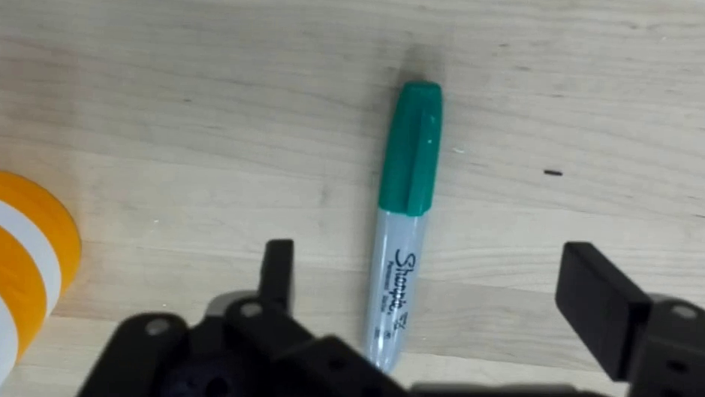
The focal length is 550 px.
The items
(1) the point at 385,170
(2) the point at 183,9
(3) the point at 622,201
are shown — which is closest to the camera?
(2) the point at 183,9

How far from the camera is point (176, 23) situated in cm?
20.4

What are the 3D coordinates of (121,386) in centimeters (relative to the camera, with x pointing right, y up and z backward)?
(-3.9, -3.2, -9.1)

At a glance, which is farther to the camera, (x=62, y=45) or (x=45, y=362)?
(x=45, y=362)

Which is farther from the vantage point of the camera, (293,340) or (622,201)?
(622,201)

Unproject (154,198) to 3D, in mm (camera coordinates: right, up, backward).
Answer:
(-85, 0, -233)

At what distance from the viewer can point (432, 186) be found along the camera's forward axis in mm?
227

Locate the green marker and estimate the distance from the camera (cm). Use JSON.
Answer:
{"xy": [405, 215], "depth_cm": 22.9}

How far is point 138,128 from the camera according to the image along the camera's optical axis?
22.0 cm

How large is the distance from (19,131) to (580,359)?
278 mm

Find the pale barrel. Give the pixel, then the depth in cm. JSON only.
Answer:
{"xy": [398, 282], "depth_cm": 24.4}

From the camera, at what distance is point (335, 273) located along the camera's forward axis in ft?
0.830

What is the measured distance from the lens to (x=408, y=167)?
0.220m

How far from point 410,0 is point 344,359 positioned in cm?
15.2

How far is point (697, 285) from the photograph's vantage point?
266mm

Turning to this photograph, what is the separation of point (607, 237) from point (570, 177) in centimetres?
3.7

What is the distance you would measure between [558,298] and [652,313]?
0.146 feet

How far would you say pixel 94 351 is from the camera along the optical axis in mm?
263

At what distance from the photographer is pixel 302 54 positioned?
0.695 feet
